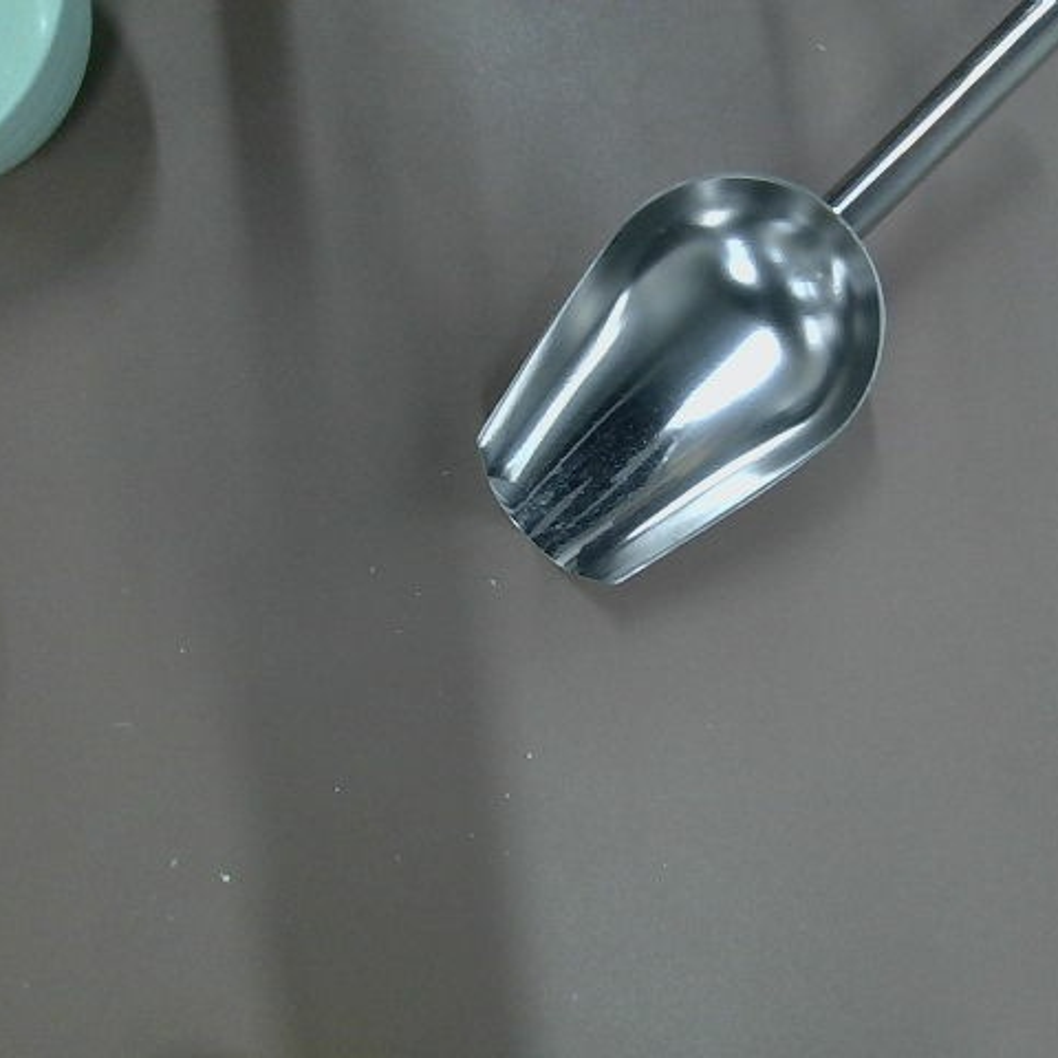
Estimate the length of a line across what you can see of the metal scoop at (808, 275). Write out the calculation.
Real span: about 7.8 cm
Opposite edges: (710, 177), (880, 347)
Span in the image = sqrt((880 - 710)^2 + (347 - 177)^2) = 240 px
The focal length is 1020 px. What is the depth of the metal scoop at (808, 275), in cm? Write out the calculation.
Distance from the camera = focal length * real span / span in the image = 1020 * 7.8 / 240 = 33.1 cm
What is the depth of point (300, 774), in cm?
36.6
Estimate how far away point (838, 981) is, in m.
0.358
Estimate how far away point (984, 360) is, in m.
0.362
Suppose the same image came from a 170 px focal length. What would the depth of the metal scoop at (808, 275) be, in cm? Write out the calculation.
Distance from the camera = focal length * real span / span in the image = 170 * 7.8 / 240 = 5.5 cm
